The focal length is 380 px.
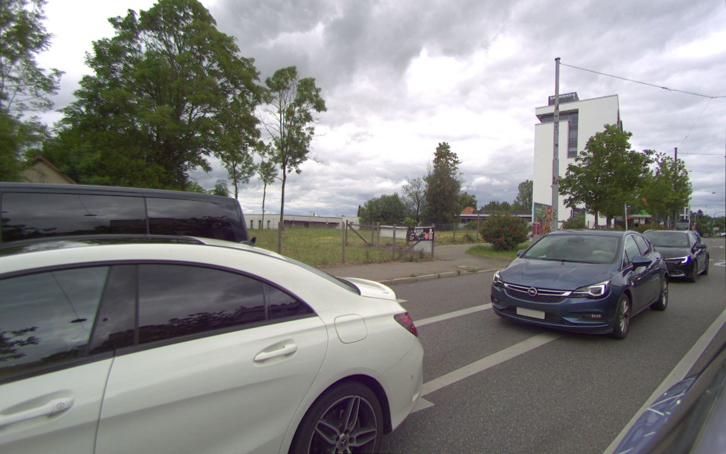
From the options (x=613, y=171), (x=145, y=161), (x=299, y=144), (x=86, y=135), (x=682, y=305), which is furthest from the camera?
(x=299, y=144)

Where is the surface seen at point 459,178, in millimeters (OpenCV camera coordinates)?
(18516, -7782, 68549)

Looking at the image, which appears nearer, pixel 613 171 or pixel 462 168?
pixel 613 171

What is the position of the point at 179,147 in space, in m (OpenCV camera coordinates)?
(-11.81, -4.80, 24.85)

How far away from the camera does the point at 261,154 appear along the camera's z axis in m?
40.8

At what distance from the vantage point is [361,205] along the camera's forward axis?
187 ft

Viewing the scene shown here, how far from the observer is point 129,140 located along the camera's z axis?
2192 centimetres

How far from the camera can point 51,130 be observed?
18332 mm

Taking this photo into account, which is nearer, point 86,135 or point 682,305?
point 682,305

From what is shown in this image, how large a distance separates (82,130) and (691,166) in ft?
192

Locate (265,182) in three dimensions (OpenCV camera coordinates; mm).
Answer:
(-10009, -4230, 40685)

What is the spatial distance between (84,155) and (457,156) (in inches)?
2161

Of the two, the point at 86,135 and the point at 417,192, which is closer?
the point at 86,135

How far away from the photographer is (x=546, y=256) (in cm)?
601

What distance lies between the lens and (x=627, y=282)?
5030 millimetres

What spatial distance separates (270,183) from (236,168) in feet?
13.0

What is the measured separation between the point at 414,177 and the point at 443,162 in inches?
230

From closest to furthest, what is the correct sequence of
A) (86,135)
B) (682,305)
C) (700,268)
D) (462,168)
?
(682,305)
(700,268)
(86,135)
(462,168)

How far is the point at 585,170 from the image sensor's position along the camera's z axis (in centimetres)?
2596

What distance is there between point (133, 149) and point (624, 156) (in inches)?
1244

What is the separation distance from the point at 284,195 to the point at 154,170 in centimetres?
1206

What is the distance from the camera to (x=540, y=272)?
541cm

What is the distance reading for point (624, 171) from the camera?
25640 millimetres
